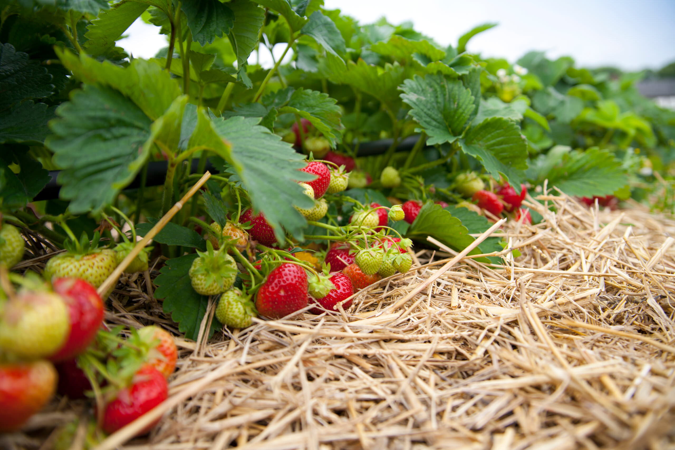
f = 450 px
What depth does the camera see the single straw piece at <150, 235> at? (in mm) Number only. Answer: 297
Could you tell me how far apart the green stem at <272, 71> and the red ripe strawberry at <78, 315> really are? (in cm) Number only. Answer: 29.2
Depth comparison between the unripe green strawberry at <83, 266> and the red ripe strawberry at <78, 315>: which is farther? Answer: unripe green strawberry
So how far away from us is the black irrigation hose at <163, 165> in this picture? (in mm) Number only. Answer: 432
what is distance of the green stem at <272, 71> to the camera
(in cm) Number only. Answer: 43.3
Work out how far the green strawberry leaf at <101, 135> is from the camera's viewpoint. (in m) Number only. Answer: 0.262
